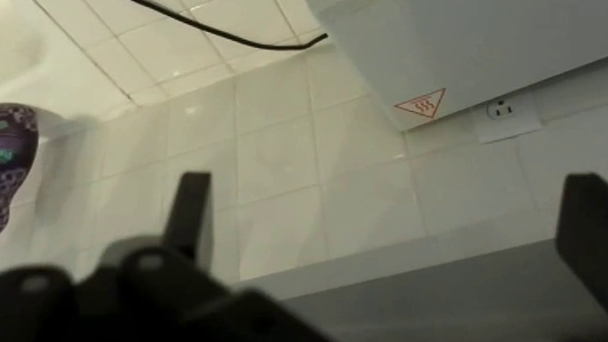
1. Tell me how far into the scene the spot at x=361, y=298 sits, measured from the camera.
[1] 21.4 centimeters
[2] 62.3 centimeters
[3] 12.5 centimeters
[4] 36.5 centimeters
[4]
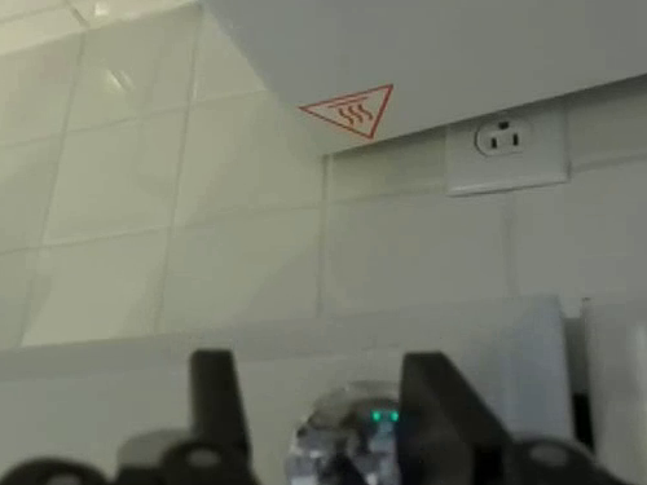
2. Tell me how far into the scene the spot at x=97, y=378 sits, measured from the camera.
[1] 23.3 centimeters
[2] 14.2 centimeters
[1]
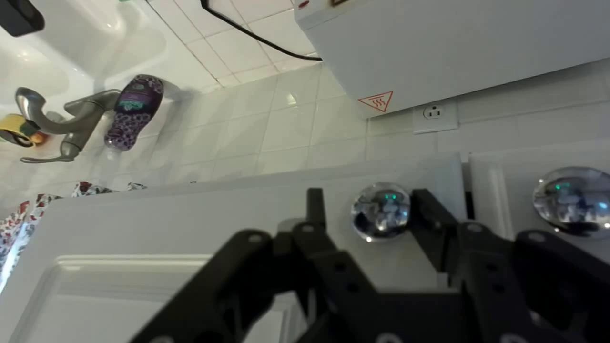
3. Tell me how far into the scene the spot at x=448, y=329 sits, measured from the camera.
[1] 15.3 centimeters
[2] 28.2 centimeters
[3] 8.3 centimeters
[3]
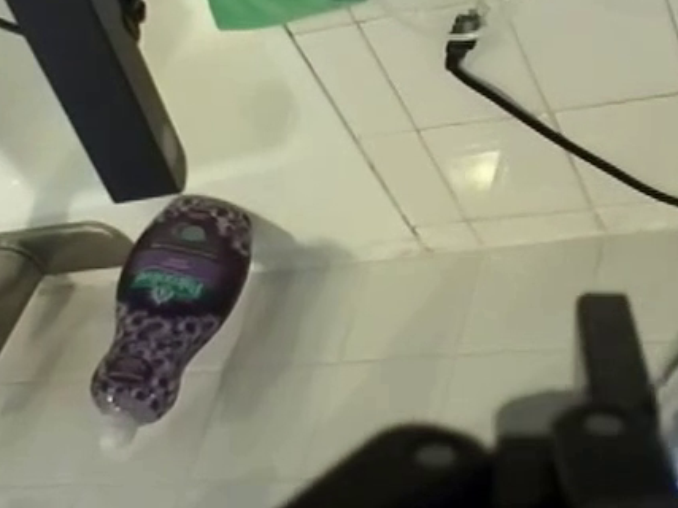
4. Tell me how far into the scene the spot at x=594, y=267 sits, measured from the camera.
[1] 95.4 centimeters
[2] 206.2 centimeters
[1]
